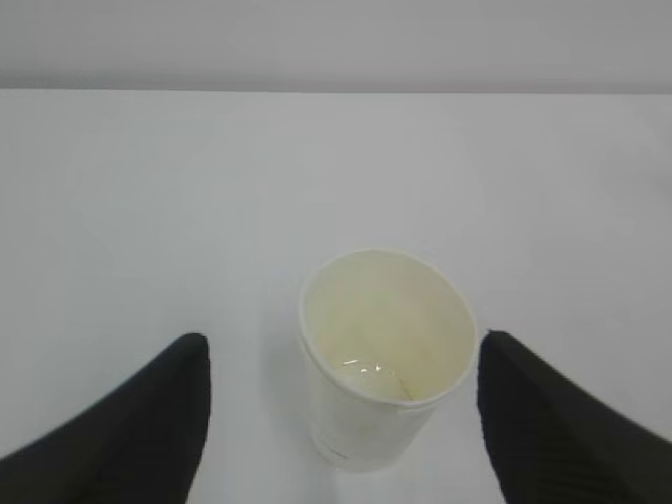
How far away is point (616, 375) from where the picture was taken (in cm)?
28.4

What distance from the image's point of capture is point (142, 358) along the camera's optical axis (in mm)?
264

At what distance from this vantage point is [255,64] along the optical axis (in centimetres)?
49.6

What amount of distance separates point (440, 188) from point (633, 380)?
18.1 cm

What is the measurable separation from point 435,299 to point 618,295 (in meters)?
0.18

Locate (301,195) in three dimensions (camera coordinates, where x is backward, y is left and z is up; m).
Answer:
(-0.374, 0.025, 0.028)

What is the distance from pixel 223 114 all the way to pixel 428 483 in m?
0.33

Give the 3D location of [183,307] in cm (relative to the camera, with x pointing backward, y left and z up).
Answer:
(-29.1, 8.6, -4.1)

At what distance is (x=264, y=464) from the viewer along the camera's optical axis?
0.756ft

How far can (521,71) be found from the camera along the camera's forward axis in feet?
1.77

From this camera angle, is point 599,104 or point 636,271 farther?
point 599,104

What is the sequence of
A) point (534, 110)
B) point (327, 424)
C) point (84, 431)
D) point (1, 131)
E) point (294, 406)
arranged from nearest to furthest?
1. point (84, 431)
2. point (327, 424)
3. point (294, 406)
4. point (1, 131)
5. point (534, 110)

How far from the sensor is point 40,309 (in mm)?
281

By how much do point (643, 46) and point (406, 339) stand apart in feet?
1.56

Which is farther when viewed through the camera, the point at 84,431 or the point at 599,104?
the point at 599,104

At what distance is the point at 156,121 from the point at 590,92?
455 millimetres

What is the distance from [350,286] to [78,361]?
0.476 feet

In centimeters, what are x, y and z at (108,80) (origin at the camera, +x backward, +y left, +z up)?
(-48.8, 21.3, 14.5)

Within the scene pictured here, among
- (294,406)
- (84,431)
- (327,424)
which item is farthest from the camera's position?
(294,406)

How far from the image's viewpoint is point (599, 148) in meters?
0.46

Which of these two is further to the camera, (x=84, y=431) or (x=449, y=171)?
(x=449, y=171)

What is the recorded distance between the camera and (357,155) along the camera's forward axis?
419mm

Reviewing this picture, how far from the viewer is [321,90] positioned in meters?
0.52
